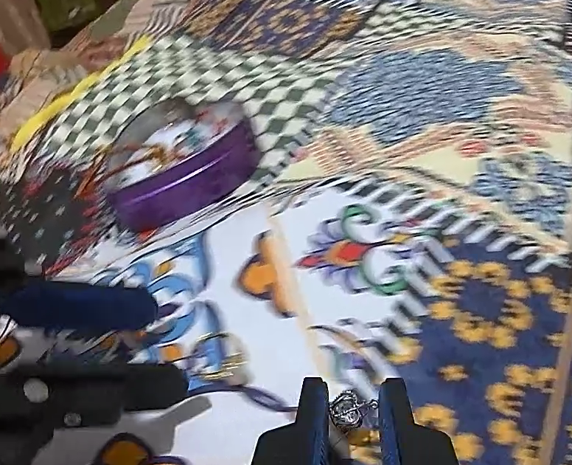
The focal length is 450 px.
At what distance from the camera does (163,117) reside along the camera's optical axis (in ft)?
1.06

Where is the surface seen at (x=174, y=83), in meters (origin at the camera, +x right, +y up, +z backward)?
(-0.100, 0.131, -0.377)

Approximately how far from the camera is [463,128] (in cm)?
23.2

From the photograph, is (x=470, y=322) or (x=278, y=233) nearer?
(x=470, y=322)

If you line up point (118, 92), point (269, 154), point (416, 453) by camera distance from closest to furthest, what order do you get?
point (416, 453), point (269, 154), point (118, 92)

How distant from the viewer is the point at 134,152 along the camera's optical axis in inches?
11.84

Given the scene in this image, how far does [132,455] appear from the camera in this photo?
13.4 centimetres

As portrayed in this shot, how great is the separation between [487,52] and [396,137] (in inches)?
5.31

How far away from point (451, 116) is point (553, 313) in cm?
13.7

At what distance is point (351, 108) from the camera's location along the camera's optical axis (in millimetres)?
293

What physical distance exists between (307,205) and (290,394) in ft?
0.30

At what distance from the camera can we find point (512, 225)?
18.8 centimetres

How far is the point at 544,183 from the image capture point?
0.660 ft

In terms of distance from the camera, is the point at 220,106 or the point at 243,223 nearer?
the point at 243,223

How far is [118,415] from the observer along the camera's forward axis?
0.12 m

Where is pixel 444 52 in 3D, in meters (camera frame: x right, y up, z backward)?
(0.122, 0.148, -0.332)

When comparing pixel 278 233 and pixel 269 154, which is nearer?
pixel 278 233

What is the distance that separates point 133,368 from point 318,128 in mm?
207

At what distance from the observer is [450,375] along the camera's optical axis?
0.461ft

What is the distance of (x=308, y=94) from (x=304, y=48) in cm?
14.5

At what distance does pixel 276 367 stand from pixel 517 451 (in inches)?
3.44

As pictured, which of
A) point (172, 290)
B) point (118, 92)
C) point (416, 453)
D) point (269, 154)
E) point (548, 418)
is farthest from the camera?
point (118, 92)

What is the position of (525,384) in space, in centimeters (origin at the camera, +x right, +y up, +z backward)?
(8.4, -5.3, -13.8)
